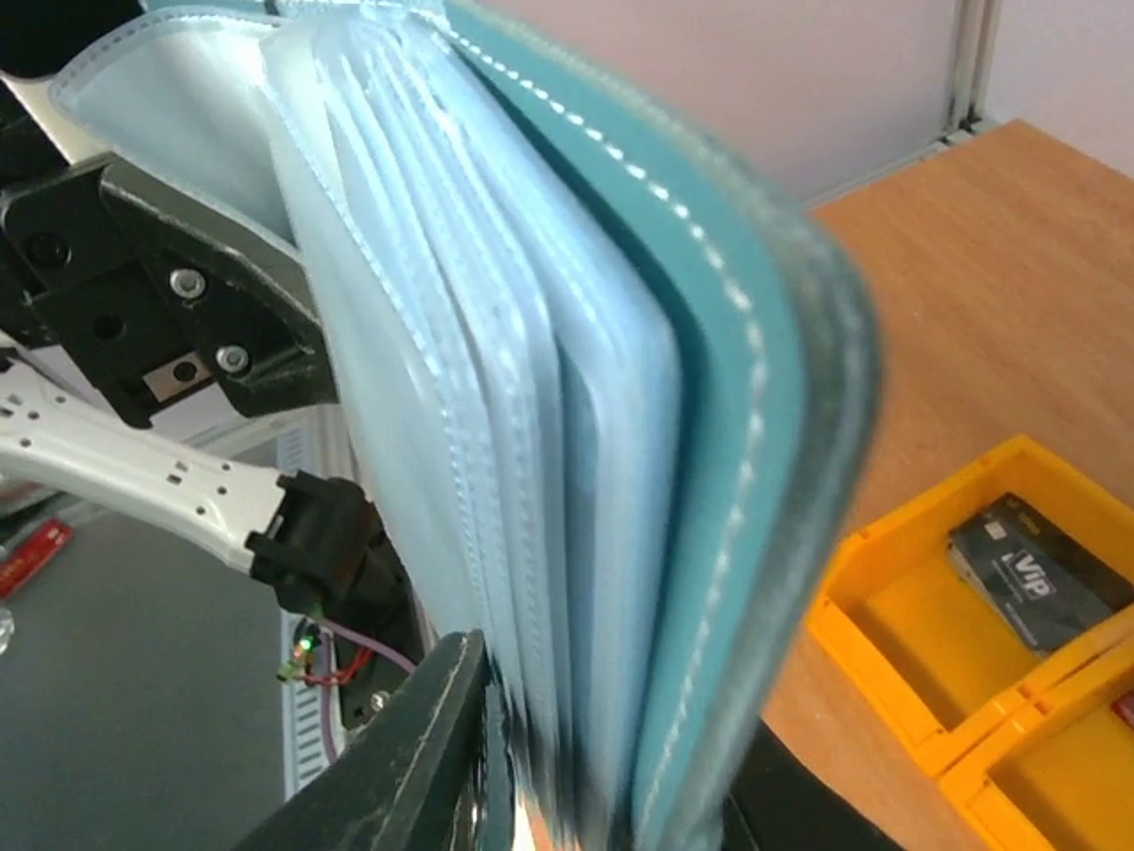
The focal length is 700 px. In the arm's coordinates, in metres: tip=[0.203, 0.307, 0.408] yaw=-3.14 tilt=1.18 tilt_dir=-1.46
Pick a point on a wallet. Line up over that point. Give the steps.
Wallet: at (605, 350)
Where the gripper would land: (566, 667)
Offset right in the image ≈ 0.016 m
Offset up in the image ≈ 0.008 m
Image right, in the arm's axes = (cos(yaw), sin(yaw)) = (cos(-3.14), sin(-3.14)) = (-1.000, -0.002)
Image up, in the arm's axes = (-sin(yaw), cos(yaw)) = (0.002, -1.000)
Move = offset right · image right + offset up · image up = 0.016 · (-1.000, -0.002) + 0.008 · (0.002, -1.000) = (-0.016, -0.008) m
Goal = tip + move = (0.203, 0.307) + (-0.016, -0.008) = (0.187, 0.299) m
Distance to move = √((-0.016)² + (-0.008)²) = 0.018 m
Lined up already (within 0.02 m)? 0.018 < 0.02, so yes
